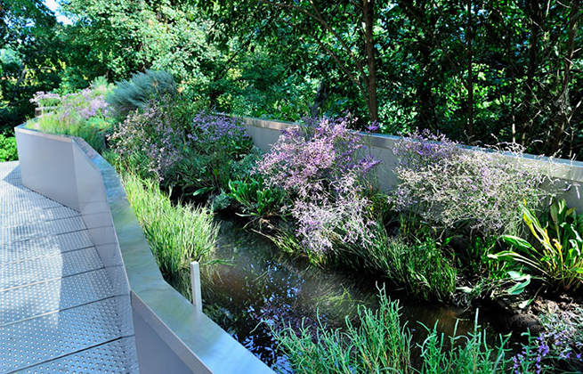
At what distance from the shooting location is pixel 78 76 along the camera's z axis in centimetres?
1512

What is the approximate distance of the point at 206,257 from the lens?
3961 millimetres

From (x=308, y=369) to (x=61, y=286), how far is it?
176cm

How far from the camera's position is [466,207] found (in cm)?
313

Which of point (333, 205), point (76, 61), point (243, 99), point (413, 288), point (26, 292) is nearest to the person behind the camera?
point (26, 292)

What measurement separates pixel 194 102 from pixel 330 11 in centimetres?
315

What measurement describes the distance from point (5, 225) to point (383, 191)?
153 inches

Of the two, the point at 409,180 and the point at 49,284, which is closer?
the point at 49,284

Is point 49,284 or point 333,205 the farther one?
point 333,205

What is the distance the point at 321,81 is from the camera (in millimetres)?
6742

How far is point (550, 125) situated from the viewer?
471 cm

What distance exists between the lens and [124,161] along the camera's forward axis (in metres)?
6.45

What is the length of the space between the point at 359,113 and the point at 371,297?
381cm

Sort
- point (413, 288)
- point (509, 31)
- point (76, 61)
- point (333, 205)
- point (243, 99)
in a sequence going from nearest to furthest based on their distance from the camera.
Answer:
point (413, 288)
point (333, 205)
point (509, 31)
point (243, 99)
point (76, 61)

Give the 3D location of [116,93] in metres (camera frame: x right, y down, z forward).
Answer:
(-3.60, -1.93, 8.50)

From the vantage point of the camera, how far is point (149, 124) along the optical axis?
708 centimetres

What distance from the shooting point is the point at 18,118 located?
58.5 ft

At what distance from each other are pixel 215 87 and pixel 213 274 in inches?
315

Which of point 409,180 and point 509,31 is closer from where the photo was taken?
point 409,180

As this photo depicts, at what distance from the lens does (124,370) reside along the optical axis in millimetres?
1858

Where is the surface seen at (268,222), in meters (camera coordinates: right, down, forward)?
(-0.27, 0.41, 4.83)

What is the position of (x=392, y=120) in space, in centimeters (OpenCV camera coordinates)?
(158, -104, 651)

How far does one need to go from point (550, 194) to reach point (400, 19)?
3.55 metres
